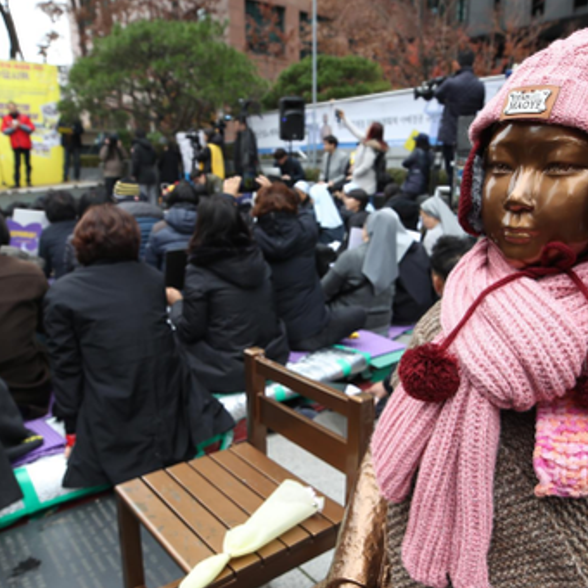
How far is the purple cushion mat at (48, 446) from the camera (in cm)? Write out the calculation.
Edge pixels: (14, 466), (61, 422)
Real size ≈ 36.7 cm
Apparent size = √((61 - 14)² + (466 - 422)²) = 64 px
Focal length ≈ 580 px
Depth = focal length · real size / apparent size = 580 · 36.7 / 64 = 332.6 cm
